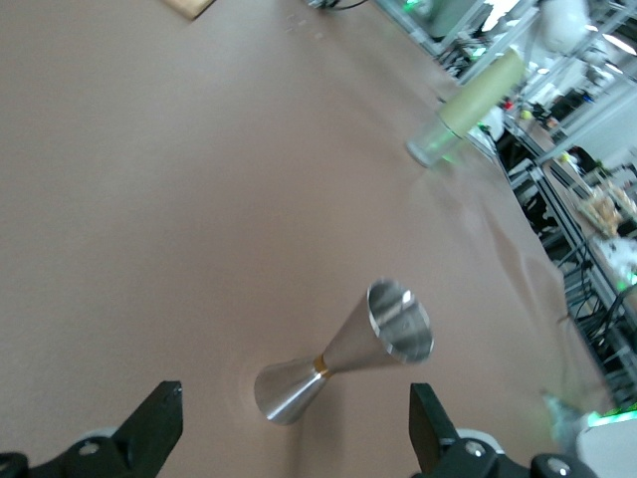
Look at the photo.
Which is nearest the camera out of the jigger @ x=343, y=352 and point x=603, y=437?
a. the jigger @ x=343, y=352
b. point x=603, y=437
a
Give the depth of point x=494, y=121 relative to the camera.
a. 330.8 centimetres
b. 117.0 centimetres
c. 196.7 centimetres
b
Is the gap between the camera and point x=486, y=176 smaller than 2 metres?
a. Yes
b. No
a
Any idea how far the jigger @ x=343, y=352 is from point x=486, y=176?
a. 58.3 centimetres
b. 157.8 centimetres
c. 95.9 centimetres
c
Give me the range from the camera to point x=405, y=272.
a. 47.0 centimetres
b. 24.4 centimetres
a
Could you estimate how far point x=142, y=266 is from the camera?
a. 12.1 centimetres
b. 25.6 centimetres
b
